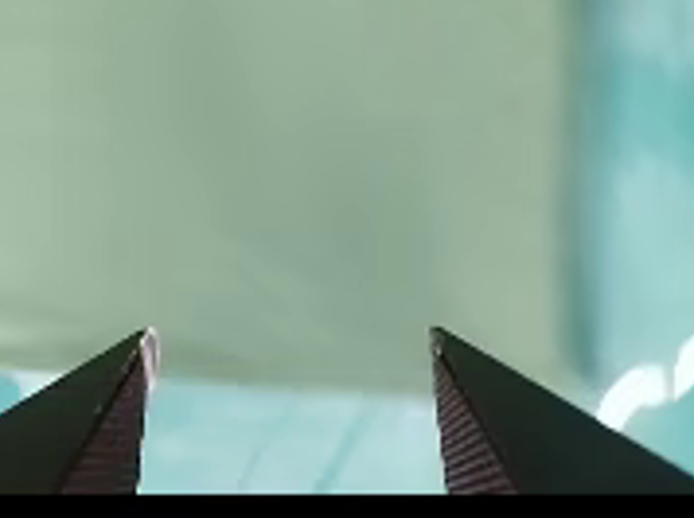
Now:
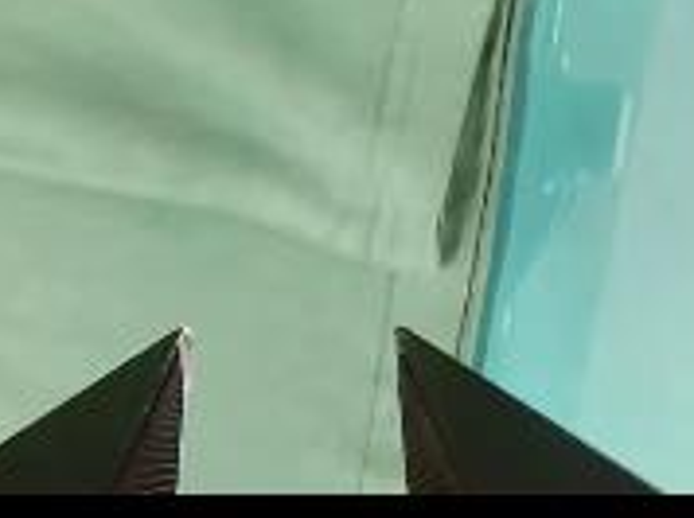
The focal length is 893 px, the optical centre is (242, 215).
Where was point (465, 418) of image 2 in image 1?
on the gripper
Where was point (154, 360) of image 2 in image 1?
on the gripper
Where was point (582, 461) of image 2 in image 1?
on the gripper
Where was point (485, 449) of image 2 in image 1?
on the gripper
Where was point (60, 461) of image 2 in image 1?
on the gripper
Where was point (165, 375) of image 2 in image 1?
on the gripper
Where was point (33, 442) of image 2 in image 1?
on the gripper
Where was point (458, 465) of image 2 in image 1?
on the gripper
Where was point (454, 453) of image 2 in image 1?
on the gripper
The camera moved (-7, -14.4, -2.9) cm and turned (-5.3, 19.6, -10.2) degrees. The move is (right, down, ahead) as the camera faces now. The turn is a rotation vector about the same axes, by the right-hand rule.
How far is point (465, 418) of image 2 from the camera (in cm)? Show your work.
Match in image 1: it moves with the camera, so can't triangulate
Depth ≈ 12.8 cm
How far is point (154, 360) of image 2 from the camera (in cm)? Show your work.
Match in image 1: it moves with the camera, so can't triangulate
Depth ≈ 15.0 cm
